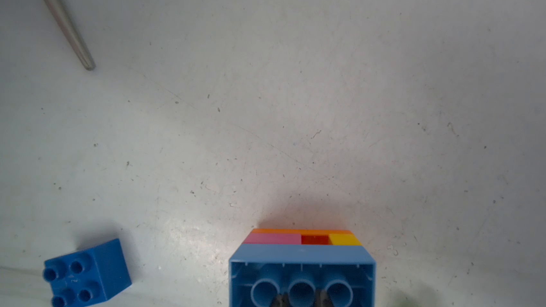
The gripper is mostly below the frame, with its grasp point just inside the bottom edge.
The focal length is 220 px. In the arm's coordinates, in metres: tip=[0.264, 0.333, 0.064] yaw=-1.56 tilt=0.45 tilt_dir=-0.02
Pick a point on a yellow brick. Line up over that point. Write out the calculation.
Yellow brick: pixel (344, 239)
Where the gripper would land: (301, 304)
Gap right in the picture ~ 0.025 m
Gap up in the picture ~ 0.020 m
Picture right, in the arm's axes = (cos(yaw), sin(yaw)) = (cos(-1.56), sin(-1.56)) = (0.011, -1.000)
Picture up, in the arm's axes = (-sin(yaw), cos(yaw)) = (1.000, 0.011)
Move = gap right * picture right + gap up * picture up = 0.025 * (0.011, -1.000) + 0.020 * (1.000, 0.011) = (0.020, -0.025) m
Target = tip + move = (0.264, 0.333) + (0.020, -0.025) = (0.284, 0.308) m
Length of the move = sqrt(0.020**2 + (-0.025)**2) = 0.032 m
Already lined up (within 0.02 m)? 0.032 >= 0.02, so no
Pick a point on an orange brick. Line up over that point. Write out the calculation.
Orange brick: pixel (301, 231)
Where the gripper would land: (301, 304)
Gap right in the picture ~ 0.000 m
Gap up in the picture ~ 0.021 m
Picture right, in the arm's axes = (cos(yaw), sin(yaw)) = (cos(-1.56), sin(-1.56)) = (0.011, -1.000)
Picture up, in the arm's axes = (-sin(yaw), cos(yaw)) = (1.000, 0.011)
Move = gap right * picture right + gap up * picture up = 0.000 * (0.011, -1.000) + 0.021 * (1.000, 0.011) = (0.021, 0.000) m
Target = tip + move = (0.264, 0.333) + (0.021, 0.000) = (0.285, 0.333) m
Length of the move = sqrt(0.021**2 + 0.000**2) = 0.021 m
Already lined up (within 0.02 m)? 0.021 >= 0.02, so no
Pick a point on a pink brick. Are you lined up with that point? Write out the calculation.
Pink brick: pixel (272, 238)
Where the gripper would land: (301, 304)
Gap right in the picture ~ -0.017 m
Gap up in the picture ~ 0.020 m
Picture right, in the arm's axes = (cos(yaw), sin(yaw)) = (cos(-1.56), sin(-1.56)) = (0.011, -1.000)
Picture up, in the arm's axes = (-sin(yaw), cos(yaw)) = (1.000, 0.011)
Move = gap right * picture right + gap up * picture up = -0.017 * (0.011, -1.000) + 0.020 * (1.000, 0.011) = (0.020, 0.017) m
Target = tip + move = (0.264, 0.333) + (0.020, 0.017) = (0.284, 0.350) m
Length of the move = sqrt(0.020**2 + 0.017**2) = 0.026 m
Lined up (within 0.02 m)? 0.026 >= 0.02, so no
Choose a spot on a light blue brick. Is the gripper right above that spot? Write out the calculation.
Light blue brick: pixel (302, 254)
Where the gripper would land: (301, 304)
Gap right in the picture ~ 0.000 m
Gap up in the picture ~ 0.018 m
Picture right, in the arm's axes = (cos(yaw), sin(yaw)) = (cos(-1.56), sin(-1.56)) = (0.011, -1.000)
Picture up, in the arm's axes = (-sin(yaw), cos(yaw)) = (1.000, 0.011)
Move = gap right * picture right + gap up * picture up = 0.000 * (0.011, -1.000) + 0.018 * (1.000, 0.011) = (0.018, 0.000) m
Target = tip + move = (0.264, 0.333) + (0.018, 0.000) = (0.282, 0.333) m
Length of the move = sqrt(0.018**2 + 0.000**2) = 0.018 m
Lined up (within 0.02 m)? 0.018 < 0.02, so yes
